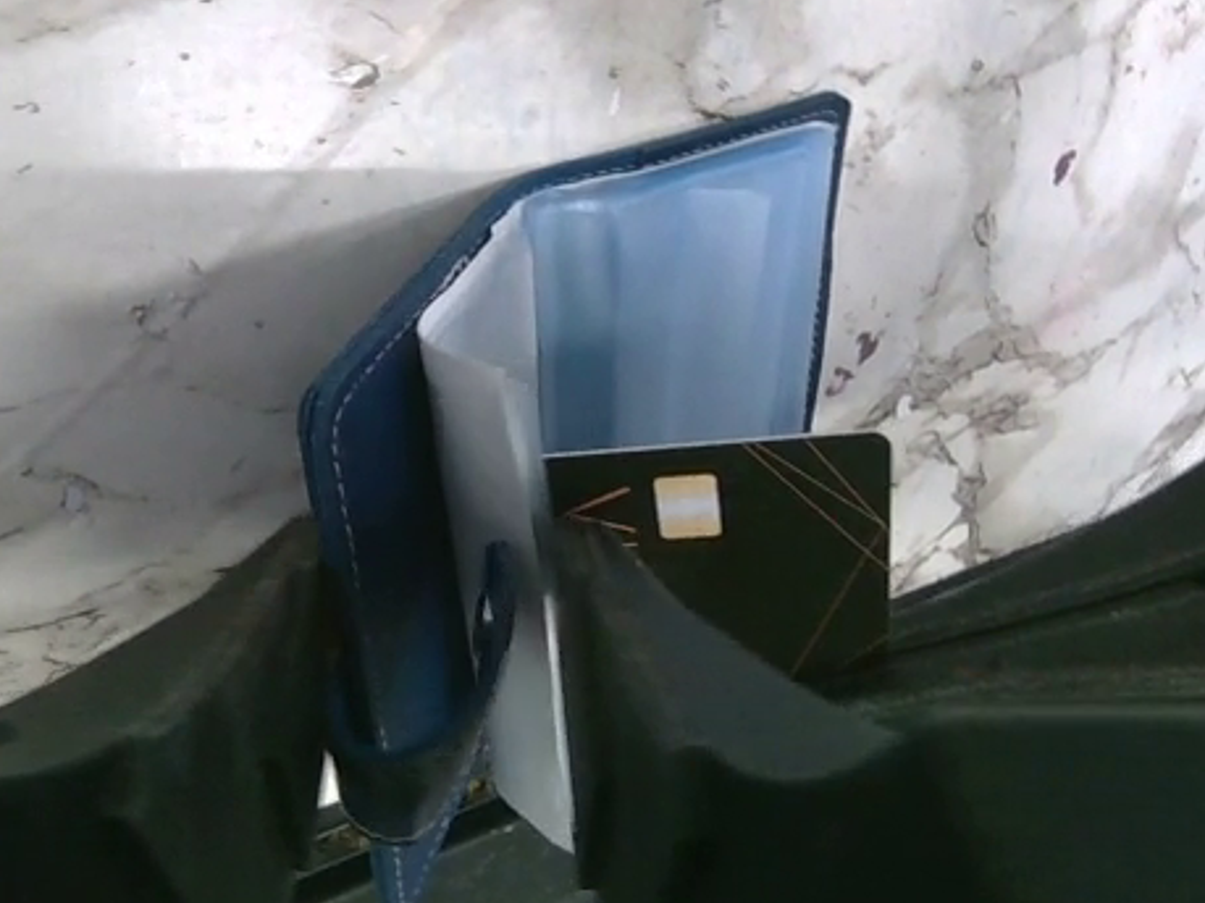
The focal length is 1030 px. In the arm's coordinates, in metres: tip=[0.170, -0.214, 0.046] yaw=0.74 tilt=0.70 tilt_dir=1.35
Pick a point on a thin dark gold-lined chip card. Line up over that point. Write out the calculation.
Thin dark gold-lined chip card: pixel (736, 557)
Where the gripper would land: (448, 542)
Offset right in the picture ≈ 0.033 m
Offset up in the picture ≈ -0.001 m
Picture right, in the arm's axes = (cos(yaw), sin(yaw)) = (cos(0.74), sin(0.74)) = (0.738, 0.674)
Picture up, in the arm's axes = (-sin(yaw), cos(yaw)) = (-0.674, 0.738)
Move = offset right × picture right + offset up × picture up = 0.033 × (0.738, 0.674) + (-0.001) × (-0.674, 0.738) = (0.025, 0.022) m
New position = tip + move = (0.170, -0.214) + (0.025, 0.022) = (0.195, -0.192) m
Distance to move = √(0.025² + 0.022²) = 0.033 m
Lined up before moving (within 0.02 m)? 0.033 ≥ 0.02, so no
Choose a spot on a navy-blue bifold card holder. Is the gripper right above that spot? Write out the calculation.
Navy-blue bifold card holder: pixel (673, 295)
Where the gripper would land: (448, 542)
Offset right in the picture ≈ 0.069 m
Offset up in the picture ≈ 0.013 m
Picture right, in the arm's axes = (cos(yaw), sin(yaw)) = (cos(0.74), sin(0.74)) = (0.738, 0.674)
Picture up, in the arm's axes = (-sin(yaw), cos(yaw)) = (-0.674, 0.738)
Move = offset right × picture right + offset up × picture up = 0.069 × (0.738, 0.674) + 0.013 × (-0.674, 0.738) = (0.042, 0.056) m
New position = tip + move = (0.170, -0.214) + (0.042, 0.056) = (0.212, -0.158) m
Distance to move = √(0.042² + 0.056²) = 0.070 m
Lined up (within 0.02 m)? 0.070 ≥ 0.02, so no
